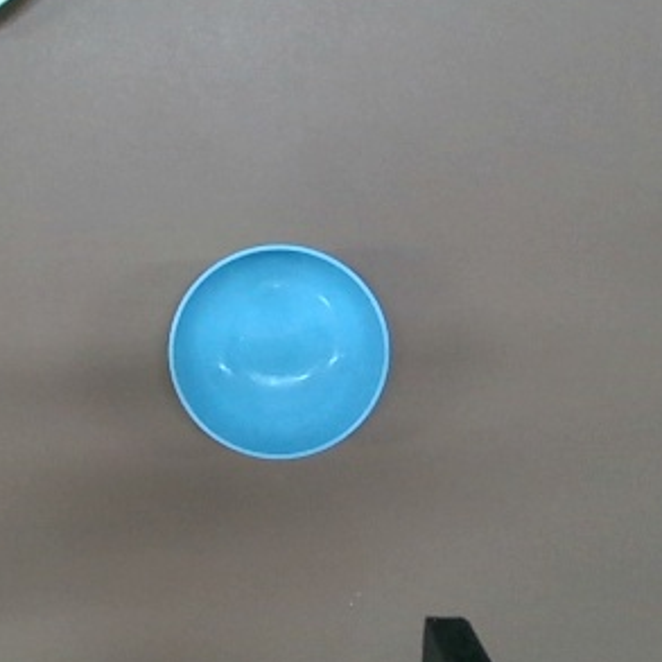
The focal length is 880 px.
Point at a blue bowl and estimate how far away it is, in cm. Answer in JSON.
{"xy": [279, 353], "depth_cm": 57.2}
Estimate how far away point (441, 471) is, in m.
0.599
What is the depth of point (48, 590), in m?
0.617
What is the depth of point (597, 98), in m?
0.555
